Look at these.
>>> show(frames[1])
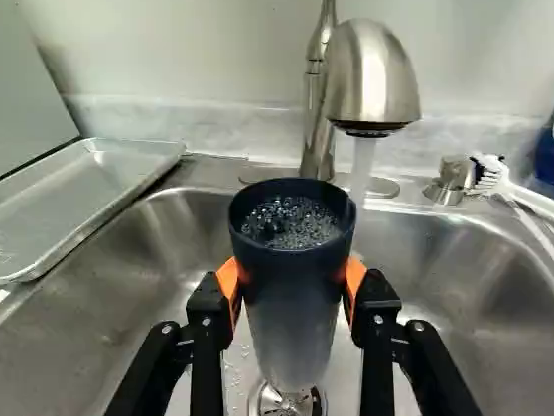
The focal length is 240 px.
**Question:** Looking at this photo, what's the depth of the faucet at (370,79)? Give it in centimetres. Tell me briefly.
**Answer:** Looks like 11.8 cm.

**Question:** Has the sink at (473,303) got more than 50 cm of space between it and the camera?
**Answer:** no

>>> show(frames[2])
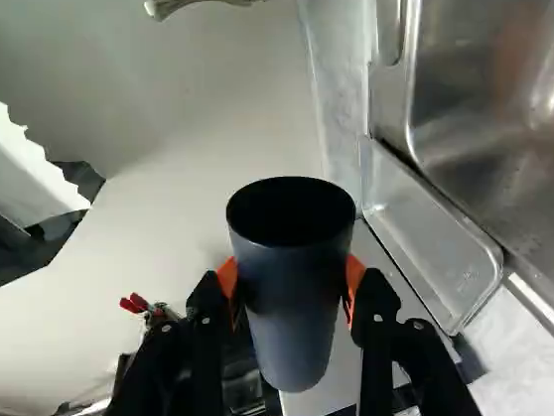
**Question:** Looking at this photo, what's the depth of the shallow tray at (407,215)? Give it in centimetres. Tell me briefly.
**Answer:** Close to 43.0 cm.

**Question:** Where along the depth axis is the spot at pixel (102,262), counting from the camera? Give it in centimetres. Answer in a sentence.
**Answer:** I'd say 60.7 cm.

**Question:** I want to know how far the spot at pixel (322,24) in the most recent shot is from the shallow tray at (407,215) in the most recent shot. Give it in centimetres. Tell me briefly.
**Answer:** 34.5 cm or so.

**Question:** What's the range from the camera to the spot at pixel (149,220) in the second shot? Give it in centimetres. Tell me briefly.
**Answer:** Looks like 55.5 cm.

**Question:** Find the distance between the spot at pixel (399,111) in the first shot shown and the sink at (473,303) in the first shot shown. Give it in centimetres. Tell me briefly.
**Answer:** Approximately 36.4 cm.

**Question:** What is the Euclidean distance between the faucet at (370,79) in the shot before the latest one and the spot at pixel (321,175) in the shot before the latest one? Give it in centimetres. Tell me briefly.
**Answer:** Close to 23.3 cm.

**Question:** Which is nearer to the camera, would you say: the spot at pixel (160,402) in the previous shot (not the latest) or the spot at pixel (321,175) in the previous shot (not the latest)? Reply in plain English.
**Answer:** Closer: the spot at pixel (160,402) in the previous shot (not the latest)

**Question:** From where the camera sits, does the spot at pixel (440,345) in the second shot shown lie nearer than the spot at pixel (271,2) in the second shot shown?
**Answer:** yes

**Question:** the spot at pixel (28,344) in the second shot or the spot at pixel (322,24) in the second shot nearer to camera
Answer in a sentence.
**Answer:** The nearer one is the spot at pixel (322,24) in the second shot.

